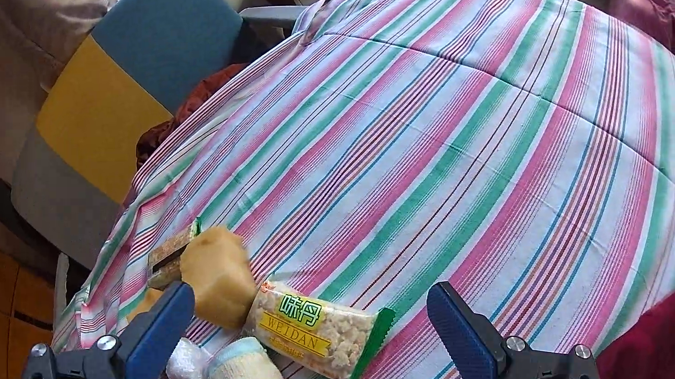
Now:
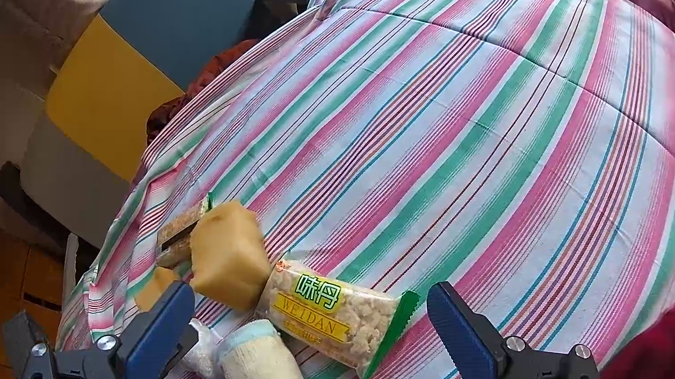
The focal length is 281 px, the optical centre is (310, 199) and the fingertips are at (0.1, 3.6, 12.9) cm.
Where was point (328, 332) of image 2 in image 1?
[310, 347]
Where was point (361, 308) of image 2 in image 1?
[341, 325]
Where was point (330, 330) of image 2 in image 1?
[313, 345]
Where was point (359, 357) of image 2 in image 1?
[340, 370]
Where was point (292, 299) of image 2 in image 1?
[276, 317]
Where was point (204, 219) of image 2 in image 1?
[193, 242]
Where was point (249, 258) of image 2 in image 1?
[236, 280]
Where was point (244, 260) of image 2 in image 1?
[232, 281]
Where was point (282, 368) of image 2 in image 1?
out of view
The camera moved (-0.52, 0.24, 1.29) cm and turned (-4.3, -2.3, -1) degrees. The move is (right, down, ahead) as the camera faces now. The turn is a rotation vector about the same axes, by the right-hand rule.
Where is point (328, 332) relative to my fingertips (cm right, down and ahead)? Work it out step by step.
In image 1: (310, 347)
Lens distortion: too large to triangulate
Depth by eye ~ 15.5 cm
Right of the camera ~ 1.1 cm
Down from the camera ~ 8.0 cm
From the fingertips = (right, down, depth) - fingertips = (1.1, 8.0, 15.5) - (0.1, 3.6, 12.9) = (1.0, 4.4, 2.6) cm
Is that point where the fingertips would close? no
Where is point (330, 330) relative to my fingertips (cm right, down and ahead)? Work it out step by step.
In image 1: (313, 345)
Lens distortion: too large to triangulate
Depth by eye ~ 15.5 cm
Right of the camera ~ 1.2 cm
Down from the camera ~ 7.8 cm
From the fingertips = (right, down, depth) - fingertips = (1.2, 7.8, 15.5) - (0.1, 3.6, 12.9) = (1.1, 4.2, 2.6) cm
Is that point where the fingertips would close? no
